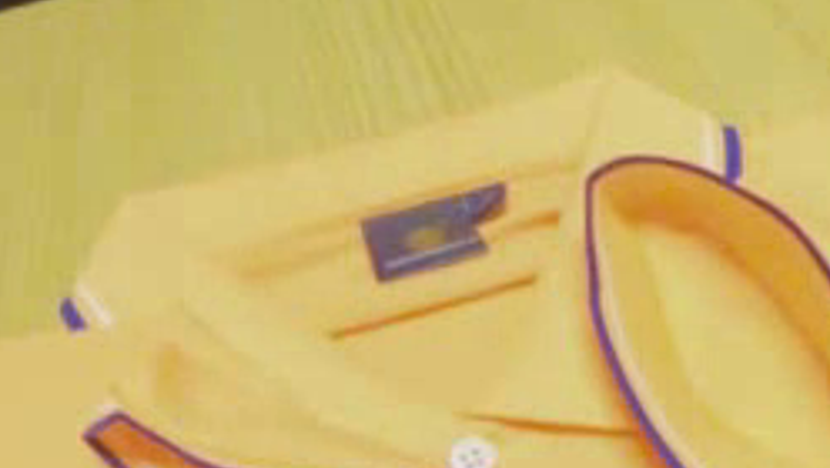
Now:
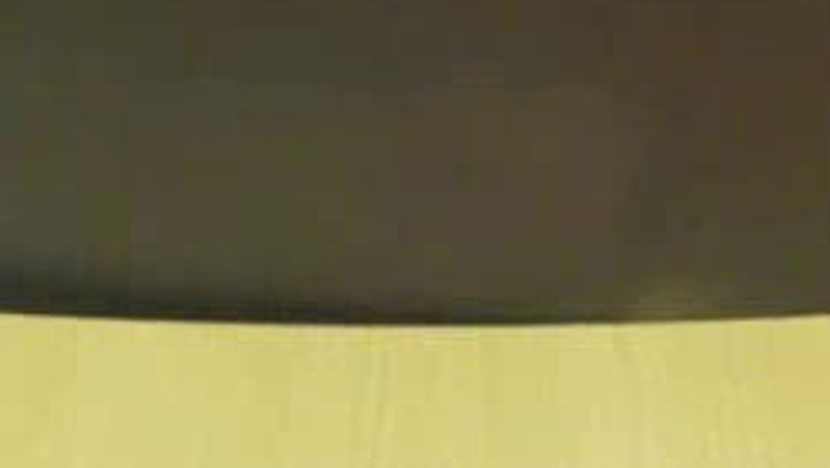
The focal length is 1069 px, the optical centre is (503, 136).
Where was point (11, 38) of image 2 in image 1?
out of view
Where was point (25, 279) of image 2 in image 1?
out of view
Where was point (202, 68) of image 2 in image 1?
out of view
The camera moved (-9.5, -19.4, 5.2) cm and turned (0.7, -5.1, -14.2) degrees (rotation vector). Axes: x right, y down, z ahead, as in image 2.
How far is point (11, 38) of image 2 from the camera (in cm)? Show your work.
Same point in image 1: out of view, so can't triangulate
Depth by eye ~ 35.0 cm
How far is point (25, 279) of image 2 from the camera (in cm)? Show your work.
Same point in image 1: out of view, so can't triangulate
Depth by eye ~ 42.1 cm
